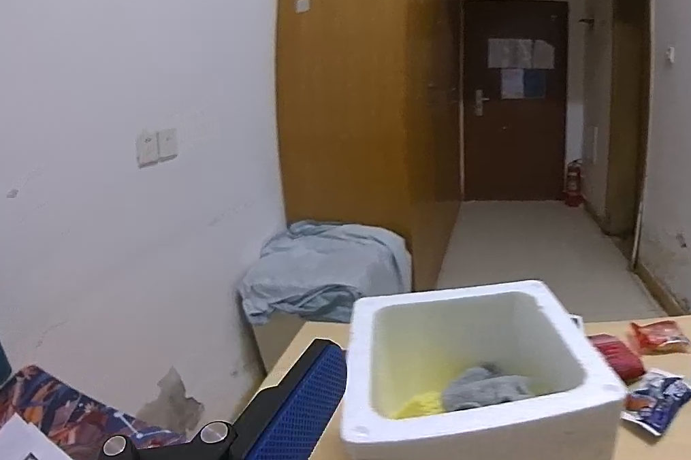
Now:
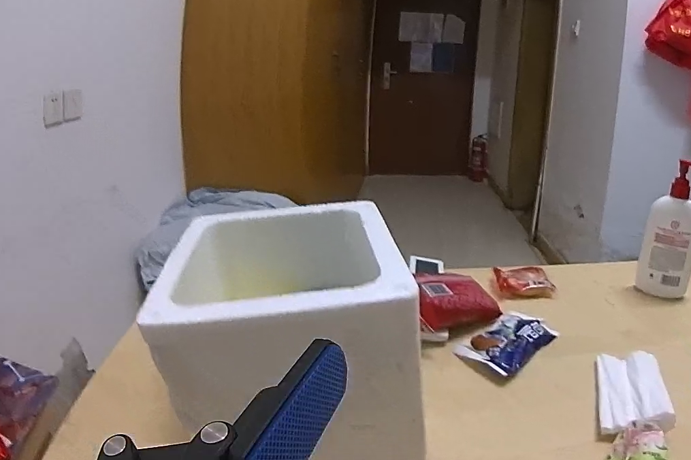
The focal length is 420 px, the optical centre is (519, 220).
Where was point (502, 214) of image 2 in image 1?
[600, 240]
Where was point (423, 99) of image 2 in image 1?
[516, 125]
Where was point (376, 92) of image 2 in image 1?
[469, 119]
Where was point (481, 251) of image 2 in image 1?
[582, 279]
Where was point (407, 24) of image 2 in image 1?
[496, 51]
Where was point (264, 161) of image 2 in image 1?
[368, 195]
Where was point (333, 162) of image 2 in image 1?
[434, 193]
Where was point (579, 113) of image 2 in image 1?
[679, 142]
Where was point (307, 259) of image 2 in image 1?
[477, 338]
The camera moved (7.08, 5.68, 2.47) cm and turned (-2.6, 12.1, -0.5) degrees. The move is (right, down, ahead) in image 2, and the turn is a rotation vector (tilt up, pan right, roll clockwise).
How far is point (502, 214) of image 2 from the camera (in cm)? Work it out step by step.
In image 1: (600, 240)
Lens distortion: small
Without the rotation = (600, 240) rotated by (2.6, -12.1, 0.5) degrees = (510, 221)
Parallax in x = 510 - 502 = 8 px, too small to triangulate
Depth ~ 321.2 cm
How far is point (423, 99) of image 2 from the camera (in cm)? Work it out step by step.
In image 1: (516, 125)
Lens distortion: small
Without the rotation = (516, 125) rotated by (2.6, -12.1, 0.5) degrees = (426, 102)
Parallax in x = 426 - 423 = 3 px, too small to triangulate
Depth ~ 391.6 cm
